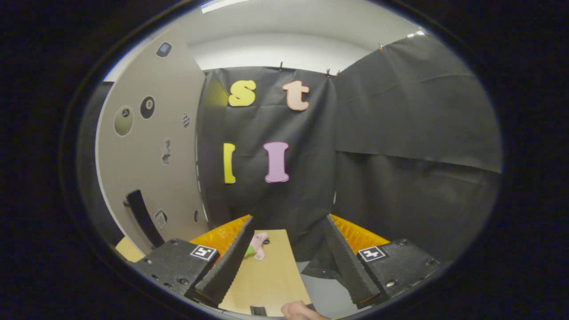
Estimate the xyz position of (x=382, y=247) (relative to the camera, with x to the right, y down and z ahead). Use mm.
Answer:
(62, 63, 67)

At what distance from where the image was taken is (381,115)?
1.709 feet

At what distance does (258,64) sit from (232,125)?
0.602 metres

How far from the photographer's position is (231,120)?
81.8 centimetres

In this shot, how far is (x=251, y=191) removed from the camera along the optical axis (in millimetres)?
916

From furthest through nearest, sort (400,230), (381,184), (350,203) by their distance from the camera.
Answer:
(350,203)
(381,184)
(400,230)

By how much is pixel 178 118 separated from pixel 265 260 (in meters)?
0.738

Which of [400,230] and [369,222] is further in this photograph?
[369,222]

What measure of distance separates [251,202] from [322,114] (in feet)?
2.688

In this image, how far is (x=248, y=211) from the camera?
3.072 ft

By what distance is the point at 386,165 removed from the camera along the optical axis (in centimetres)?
53.2

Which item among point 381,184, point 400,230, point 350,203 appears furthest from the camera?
point 350,203

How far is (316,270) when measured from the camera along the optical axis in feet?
3.075

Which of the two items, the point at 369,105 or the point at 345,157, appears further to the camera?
the point at 345,157

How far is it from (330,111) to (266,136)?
0.467m

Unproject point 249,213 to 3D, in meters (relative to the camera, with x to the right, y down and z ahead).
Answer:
(-0.273, 0.379, 0.945)

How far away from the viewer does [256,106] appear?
33.24 inches

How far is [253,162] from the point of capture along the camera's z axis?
2.918ft

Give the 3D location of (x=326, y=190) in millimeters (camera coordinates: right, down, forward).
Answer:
(255, 189, 959)

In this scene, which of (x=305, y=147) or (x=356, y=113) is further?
(x=305, y=147)

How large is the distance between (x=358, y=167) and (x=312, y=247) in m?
0.884

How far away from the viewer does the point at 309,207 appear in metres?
0.996

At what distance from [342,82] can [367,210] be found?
2.933 feet
